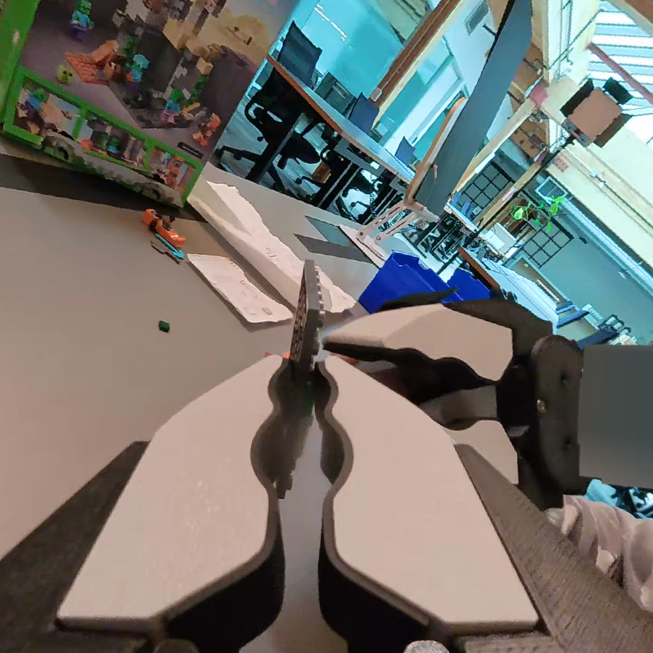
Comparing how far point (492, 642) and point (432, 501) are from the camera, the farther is point (432, 501).
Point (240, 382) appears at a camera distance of 11.1 cm.
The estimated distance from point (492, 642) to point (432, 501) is 2.5 cm.
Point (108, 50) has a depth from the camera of 44.2 cm.
